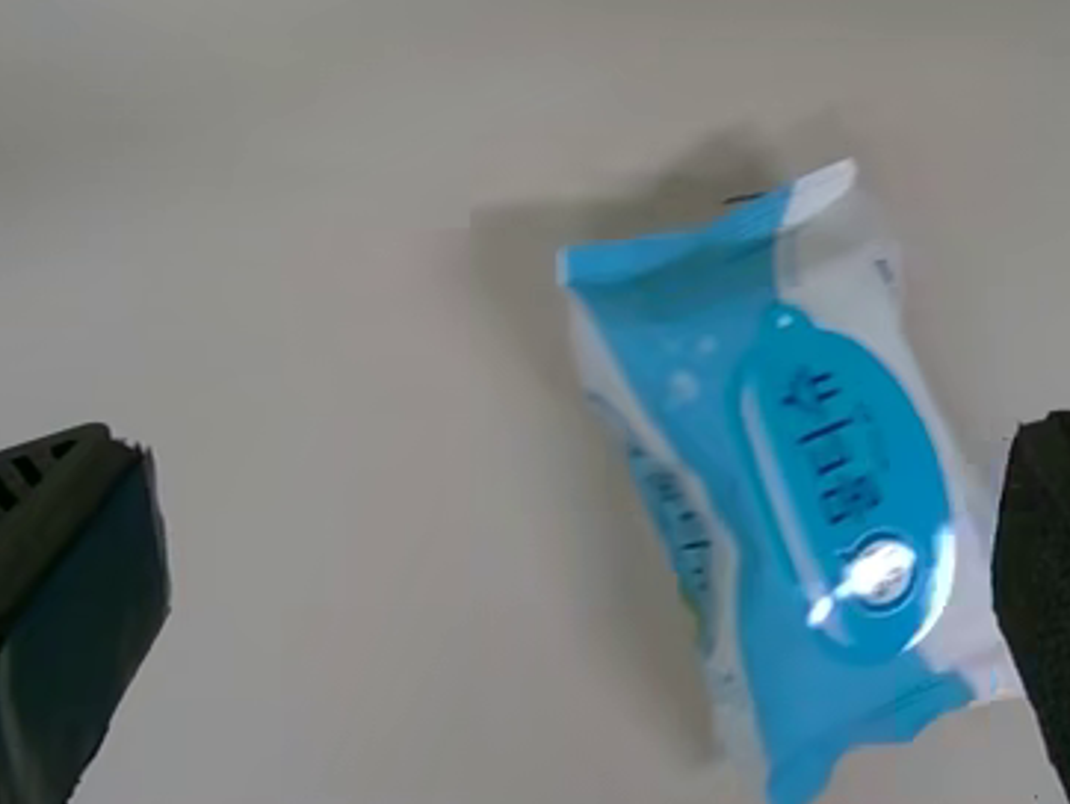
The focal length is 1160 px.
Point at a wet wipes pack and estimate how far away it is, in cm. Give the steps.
Position in the image: (749, 368)
Opposite edges: (703, 224), (902, 740)
Span in the image = sqrt((902 - 703)^2 + (740 - 224)^2) = 553 px
Real span ≈ 13.6 cm
Distance = focal length * real span / span in the image = 1160 * 13.6 / 553 = 28.5 cm
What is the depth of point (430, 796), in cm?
28.6
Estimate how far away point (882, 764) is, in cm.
31.4
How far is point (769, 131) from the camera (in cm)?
32.4
